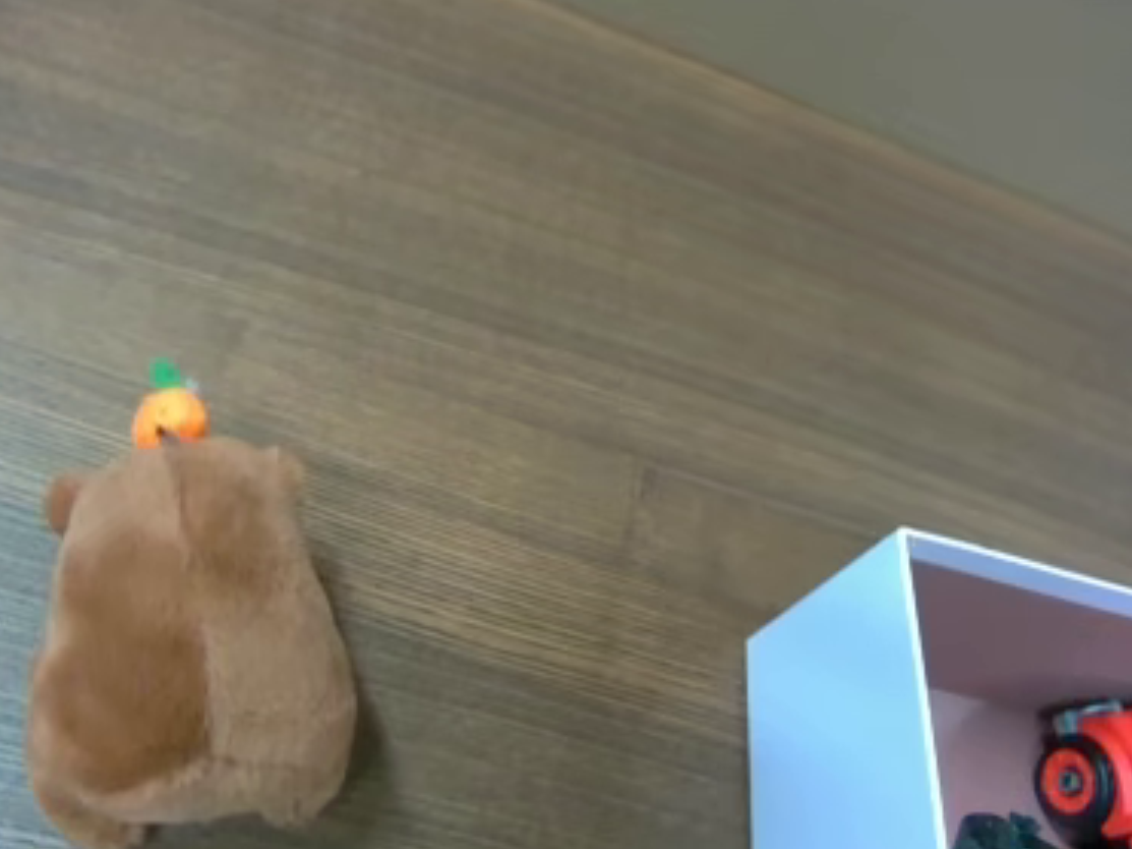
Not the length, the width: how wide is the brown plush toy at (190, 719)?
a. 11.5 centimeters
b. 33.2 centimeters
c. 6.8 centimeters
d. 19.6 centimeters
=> c
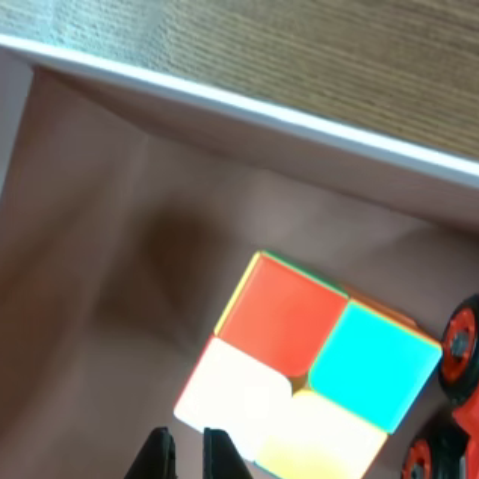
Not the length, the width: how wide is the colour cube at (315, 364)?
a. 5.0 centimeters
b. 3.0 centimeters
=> a
